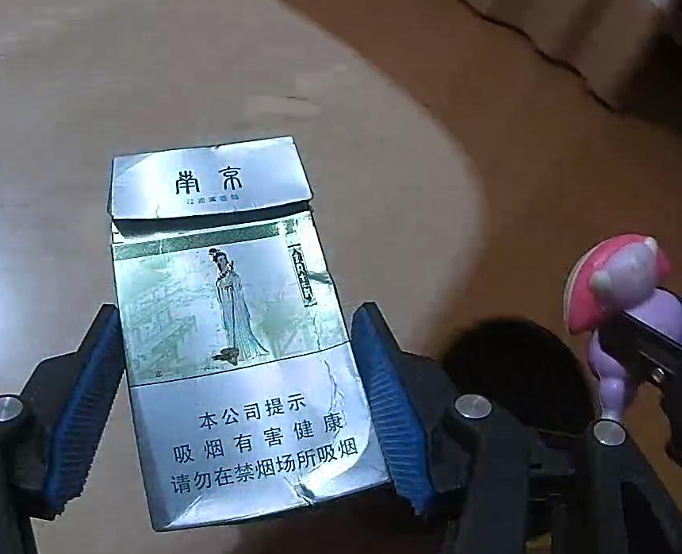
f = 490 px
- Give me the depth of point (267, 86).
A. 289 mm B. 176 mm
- A. 289 mm
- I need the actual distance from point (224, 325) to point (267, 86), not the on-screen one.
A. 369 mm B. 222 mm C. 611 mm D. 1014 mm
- B. 222 mm
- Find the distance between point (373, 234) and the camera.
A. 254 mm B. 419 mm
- A. 254 mm
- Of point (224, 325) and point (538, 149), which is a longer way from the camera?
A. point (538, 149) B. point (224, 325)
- A. point (538, 149)
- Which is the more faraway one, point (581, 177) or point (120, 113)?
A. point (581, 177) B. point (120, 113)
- A. point (581, 177)
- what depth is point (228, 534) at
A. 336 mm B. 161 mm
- B. 161 mm
